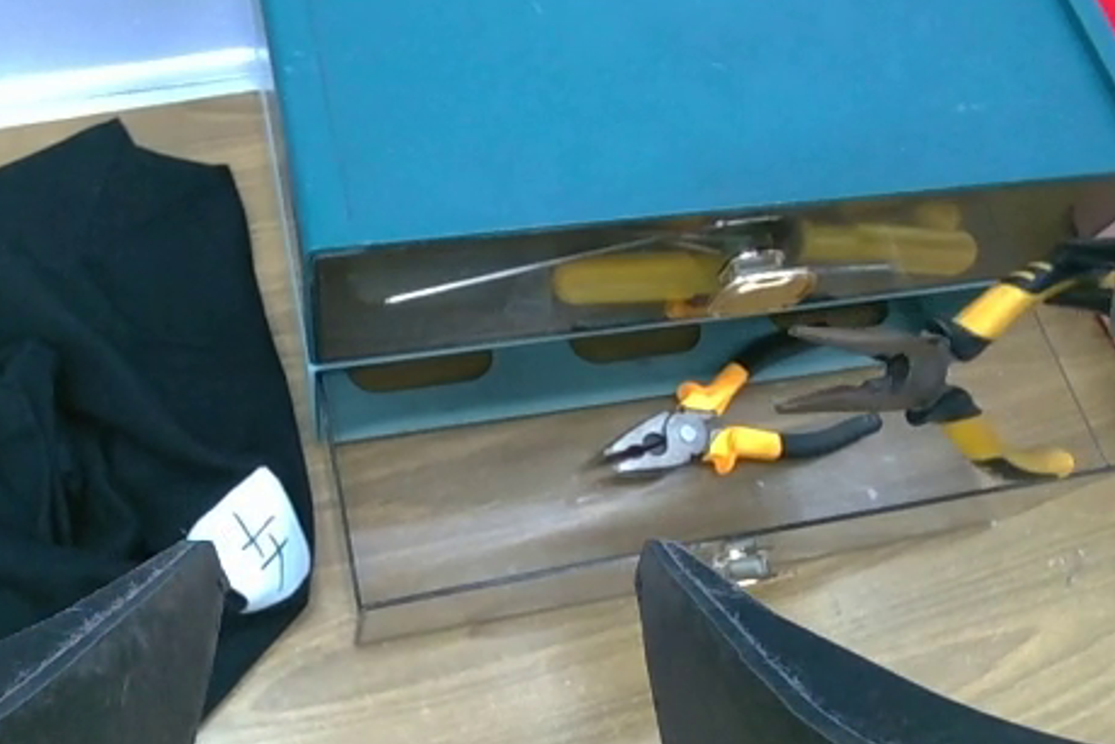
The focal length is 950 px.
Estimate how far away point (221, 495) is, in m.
0.364
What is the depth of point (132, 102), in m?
0.489
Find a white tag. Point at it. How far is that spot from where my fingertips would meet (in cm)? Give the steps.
Where the fingertips would meet: pixel (423, 565), depth ≈ 14.9 cm
White tag: pixel (255, 529), depth ≈ 36.0 cm
Forward = object depth − fingertip depth = 36.0 − 14.9 = 21.1 cm
Right of the fingertips ≈ -7.3 cm
Down from the fingertips ≈ 1.3 cm
Total distance = √(forward² + right² + down²) = √(21.1² + (-7.3)² + 1.3²) = 22.4 cm
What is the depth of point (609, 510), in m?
0.442
